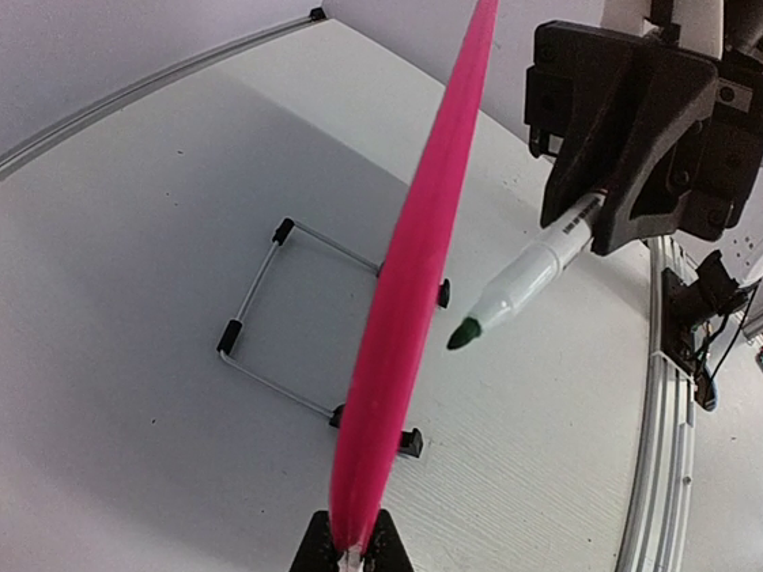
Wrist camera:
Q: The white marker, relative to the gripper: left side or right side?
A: Right
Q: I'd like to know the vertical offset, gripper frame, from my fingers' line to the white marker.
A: 0.053 m up
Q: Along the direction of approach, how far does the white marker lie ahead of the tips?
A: 0.017 m
